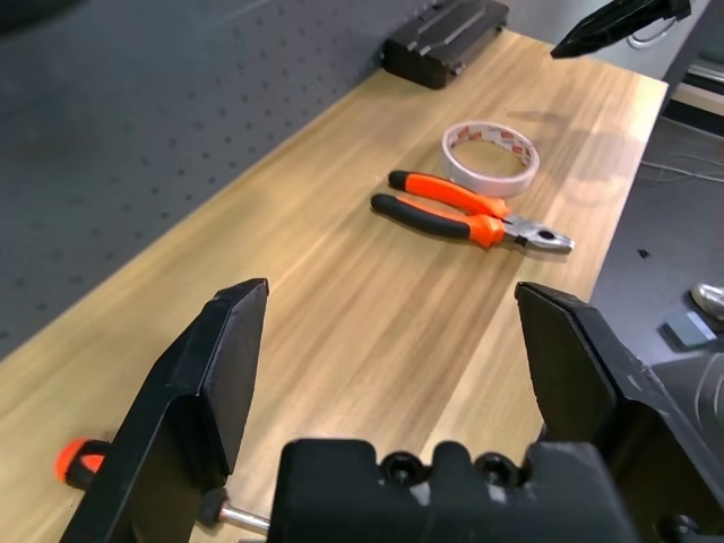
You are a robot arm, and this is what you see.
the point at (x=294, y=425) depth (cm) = 25.0
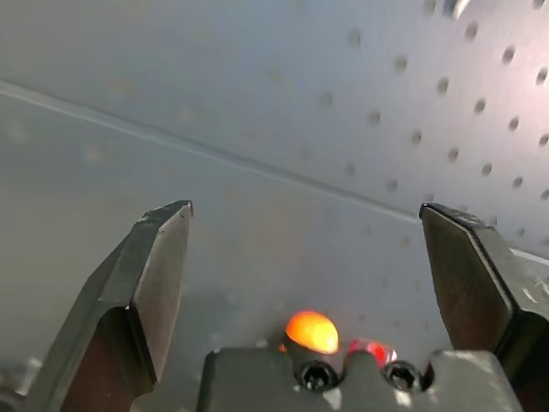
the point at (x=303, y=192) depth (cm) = 17.6
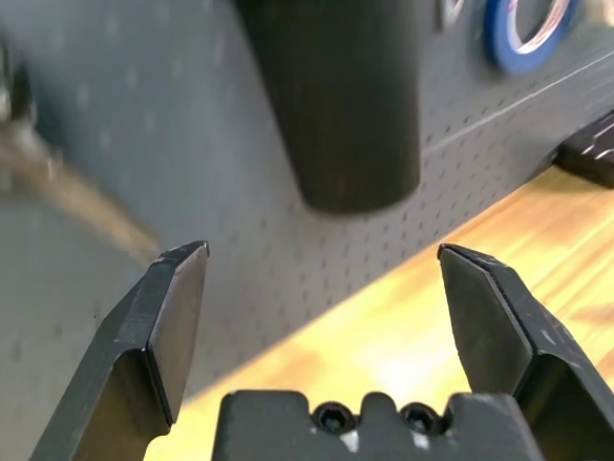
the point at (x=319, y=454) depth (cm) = 5.2
